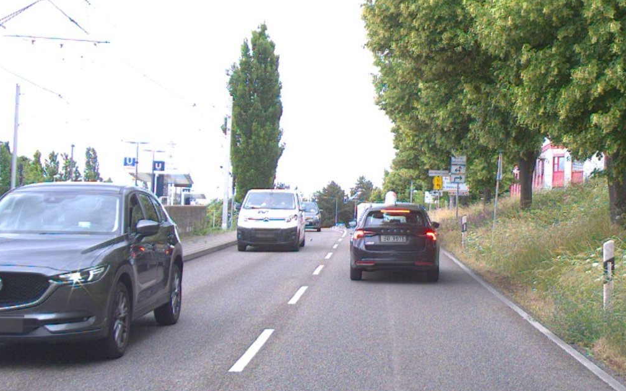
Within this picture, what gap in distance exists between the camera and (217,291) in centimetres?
1746

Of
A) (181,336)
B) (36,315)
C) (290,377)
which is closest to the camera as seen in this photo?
(290,377)

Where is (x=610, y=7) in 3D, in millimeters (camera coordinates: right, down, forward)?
(4410, -2667, 14517)

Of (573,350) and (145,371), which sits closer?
(145,371)

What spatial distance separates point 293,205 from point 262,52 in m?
32.2

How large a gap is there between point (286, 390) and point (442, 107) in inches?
986

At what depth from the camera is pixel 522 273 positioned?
2080cm

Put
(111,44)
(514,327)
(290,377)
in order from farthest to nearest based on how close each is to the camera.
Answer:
(111,44) > (514,327) > (290,377)

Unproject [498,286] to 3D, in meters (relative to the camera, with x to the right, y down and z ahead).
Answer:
(3.43, 1.62, 18.34)

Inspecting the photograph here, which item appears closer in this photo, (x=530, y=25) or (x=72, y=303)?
(x=72, y=303)

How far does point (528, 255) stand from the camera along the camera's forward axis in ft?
64.9

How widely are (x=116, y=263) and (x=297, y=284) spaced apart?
8899mm

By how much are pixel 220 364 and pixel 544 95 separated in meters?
8.30

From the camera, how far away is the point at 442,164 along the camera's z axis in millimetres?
48160

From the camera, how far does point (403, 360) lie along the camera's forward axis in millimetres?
9743

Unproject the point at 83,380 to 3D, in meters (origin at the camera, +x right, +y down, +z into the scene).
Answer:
(-1.94, 1.51, 8.74)

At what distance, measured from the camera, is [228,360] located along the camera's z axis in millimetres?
9833

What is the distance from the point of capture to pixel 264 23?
64894 mm

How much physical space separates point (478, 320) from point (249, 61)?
52.0m

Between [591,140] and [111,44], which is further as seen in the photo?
[111,44]

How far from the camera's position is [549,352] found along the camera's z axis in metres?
10.2

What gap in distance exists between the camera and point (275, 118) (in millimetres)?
64026

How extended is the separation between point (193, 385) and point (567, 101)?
343 inches
